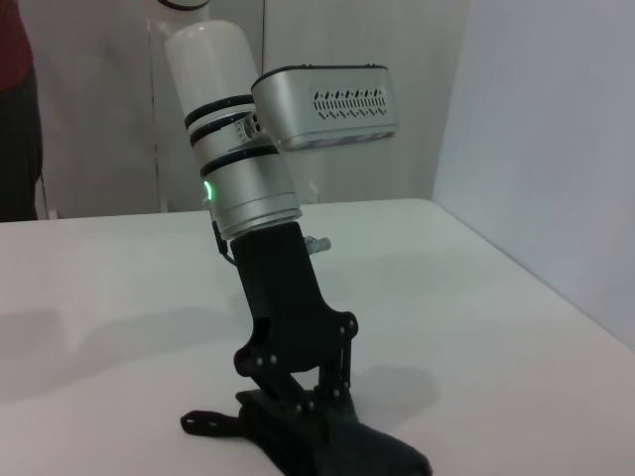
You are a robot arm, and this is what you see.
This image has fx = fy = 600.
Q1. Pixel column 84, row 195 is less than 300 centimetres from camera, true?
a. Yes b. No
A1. a. Yes

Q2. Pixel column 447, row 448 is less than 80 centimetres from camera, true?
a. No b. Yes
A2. b. Yes

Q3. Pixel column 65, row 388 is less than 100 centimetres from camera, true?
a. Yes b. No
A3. a. Yes

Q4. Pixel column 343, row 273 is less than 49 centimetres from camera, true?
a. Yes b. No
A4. b. No

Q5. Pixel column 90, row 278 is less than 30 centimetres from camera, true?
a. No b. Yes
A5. a. No

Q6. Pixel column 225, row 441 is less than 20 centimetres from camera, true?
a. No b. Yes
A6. a. No

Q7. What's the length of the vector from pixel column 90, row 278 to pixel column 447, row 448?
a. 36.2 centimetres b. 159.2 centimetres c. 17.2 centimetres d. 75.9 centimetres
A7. a. 36.2 centimetres

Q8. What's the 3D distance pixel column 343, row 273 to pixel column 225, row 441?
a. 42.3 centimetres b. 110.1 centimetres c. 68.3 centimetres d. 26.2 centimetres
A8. d. 26.2 centimetres

